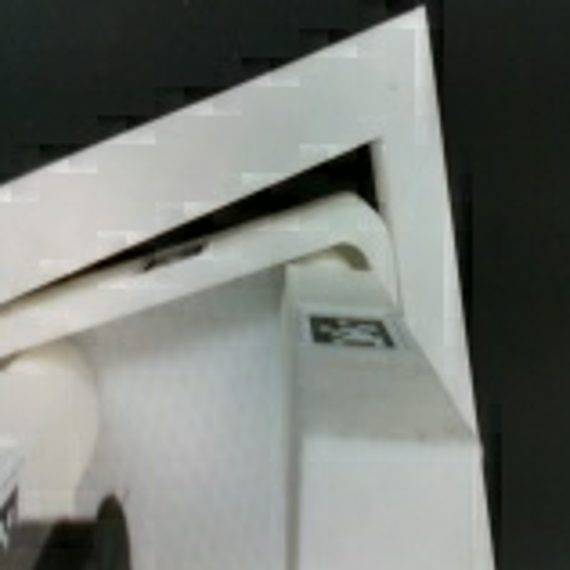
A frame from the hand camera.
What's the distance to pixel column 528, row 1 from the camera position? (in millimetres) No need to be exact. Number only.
216

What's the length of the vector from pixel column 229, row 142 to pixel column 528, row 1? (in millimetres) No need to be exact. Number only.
122

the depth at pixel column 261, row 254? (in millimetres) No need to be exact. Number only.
197

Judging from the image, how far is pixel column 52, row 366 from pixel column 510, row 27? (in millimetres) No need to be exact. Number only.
182

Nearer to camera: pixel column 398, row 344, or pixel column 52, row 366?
pixel column 398, row 344

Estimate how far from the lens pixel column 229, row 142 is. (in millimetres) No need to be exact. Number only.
193

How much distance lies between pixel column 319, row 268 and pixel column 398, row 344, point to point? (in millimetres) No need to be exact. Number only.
64

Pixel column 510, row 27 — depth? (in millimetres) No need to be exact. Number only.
217

